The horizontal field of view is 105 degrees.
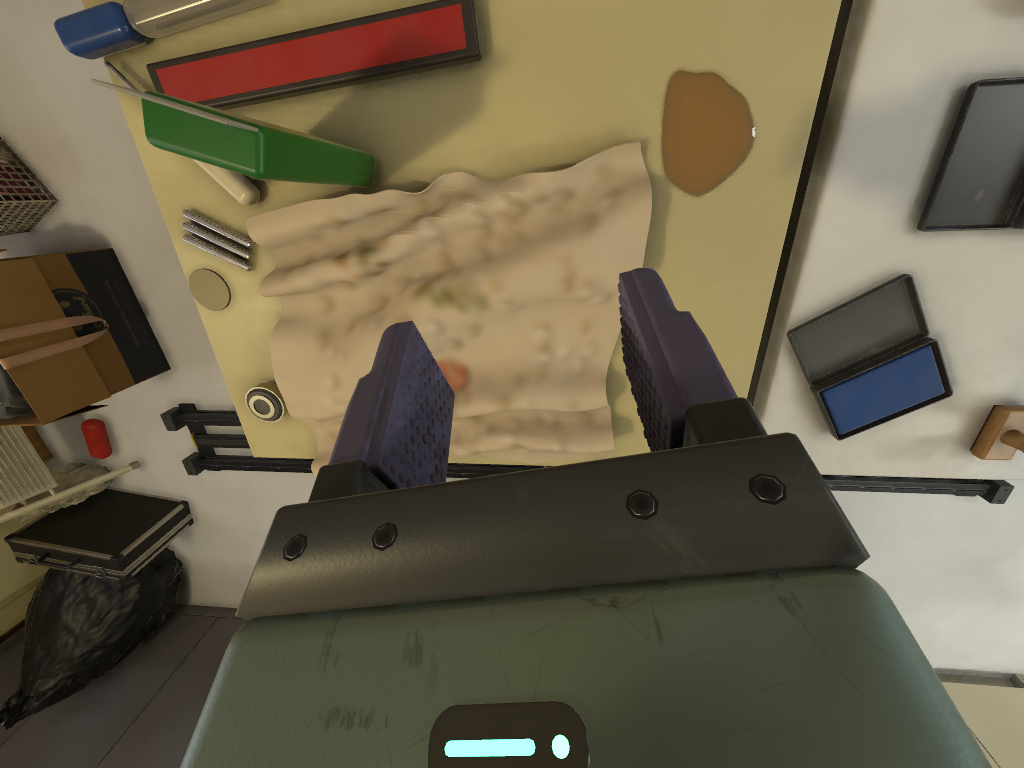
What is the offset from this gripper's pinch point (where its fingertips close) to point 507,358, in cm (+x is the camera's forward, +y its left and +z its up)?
(31.4, 0.9, 1.5)

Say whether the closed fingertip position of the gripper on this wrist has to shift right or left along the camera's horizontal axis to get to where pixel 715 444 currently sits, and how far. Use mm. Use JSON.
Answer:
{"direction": "right", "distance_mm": 29}

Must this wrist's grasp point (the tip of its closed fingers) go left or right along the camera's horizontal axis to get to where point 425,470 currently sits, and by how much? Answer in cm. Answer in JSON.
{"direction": "left", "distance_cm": 2.9}

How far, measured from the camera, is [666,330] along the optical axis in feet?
0.30

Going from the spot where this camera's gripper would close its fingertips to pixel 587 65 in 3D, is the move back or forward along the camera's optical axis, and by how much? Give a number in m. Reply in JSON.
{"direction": "forward", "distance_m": 0.199}

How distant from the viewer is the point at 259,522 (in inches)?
65.92

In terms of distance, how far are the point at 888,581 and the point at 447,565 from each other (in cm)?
212.4

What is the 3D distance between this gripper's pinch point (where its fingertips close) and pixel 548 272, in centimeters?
25.6

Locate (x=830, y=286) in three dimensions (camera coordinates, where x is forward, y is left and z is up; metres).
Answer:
(0.383, -0.311, 0.095)

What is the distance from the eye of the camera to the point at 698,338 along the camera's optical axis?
0.286ft

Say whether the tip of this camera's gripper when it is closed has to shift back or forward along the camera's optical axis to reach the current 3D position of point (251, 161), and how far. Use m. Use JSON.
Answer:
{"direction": "forward", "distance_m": 0.103}

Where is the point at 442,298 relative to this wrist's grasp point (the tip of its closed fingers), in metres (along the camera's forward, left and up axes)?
(0.259, 0.073, 0.071)

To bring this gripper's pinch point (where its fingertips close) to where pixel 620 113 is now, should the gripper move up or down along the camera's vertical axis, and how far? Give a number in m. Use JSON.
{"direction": "up", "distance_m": 0.222}

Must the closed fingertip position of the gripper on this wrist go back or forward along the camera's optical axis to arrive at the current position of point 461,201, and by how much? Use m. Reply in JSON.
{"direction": "forward", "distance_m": 0.232}

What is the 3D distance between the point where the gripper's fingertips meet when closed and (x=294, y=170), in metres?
0.24

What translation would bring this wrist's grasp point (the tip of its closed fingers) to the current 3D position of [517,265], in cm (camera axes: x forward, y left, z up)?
(24.0, -0.1, 9.8)

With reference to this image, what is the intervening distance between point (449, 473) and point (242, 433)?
807mm

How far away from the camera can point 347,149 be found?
32.4cm

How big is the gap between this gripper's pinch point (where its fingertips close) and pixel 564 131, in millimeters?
309

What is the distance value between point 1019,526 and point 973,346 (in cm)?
163.1
